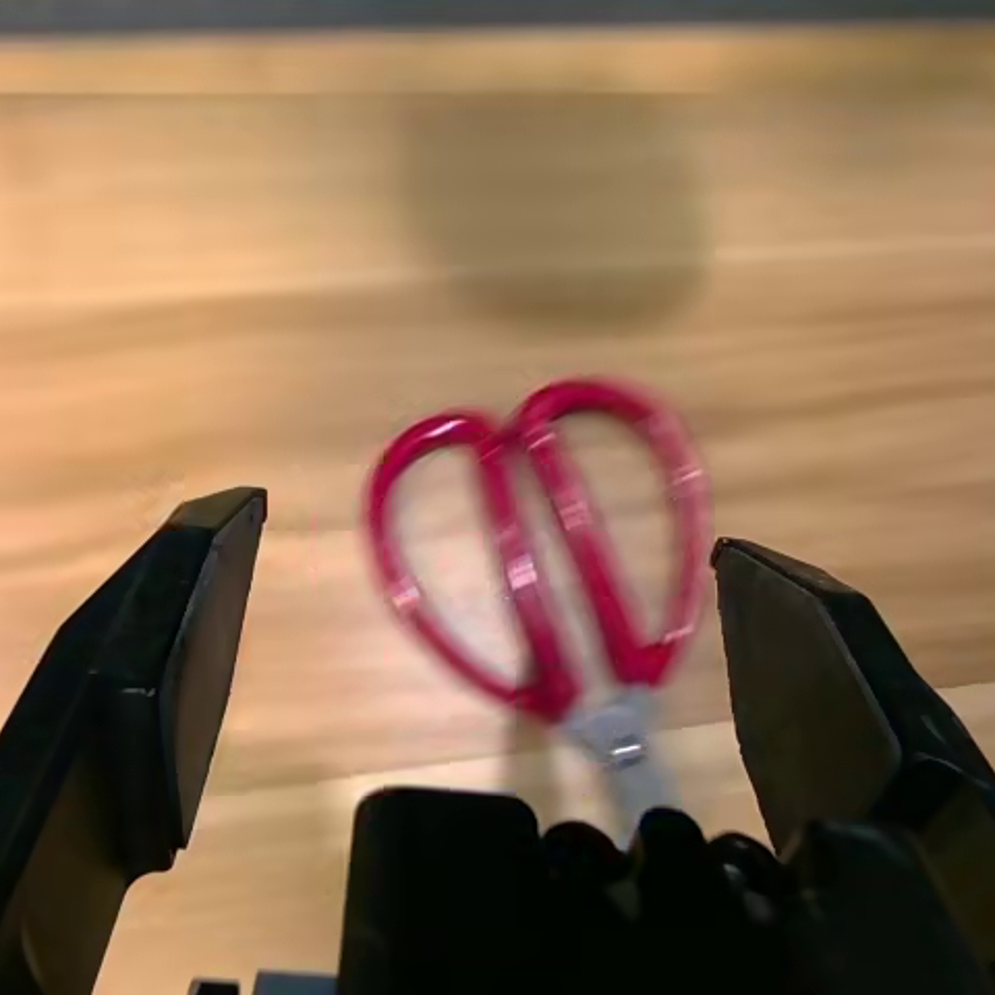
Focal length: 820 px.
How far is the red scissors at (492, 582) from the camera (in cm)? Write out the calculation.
True size ≈ 8.8 cm
Edge pixels: (377, 565), (697, 614)
Apparent size = √((697 − 377)² + (614 − 565)²) = 324 px
Distance from the camera = focal length × true size ÷ apparent size = 820 × 8.8 ÷ 324 = 22.3 cm
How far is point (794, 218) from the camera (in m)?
0.260
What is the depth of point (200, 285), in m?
0.244
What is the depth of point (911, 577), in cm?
22.8
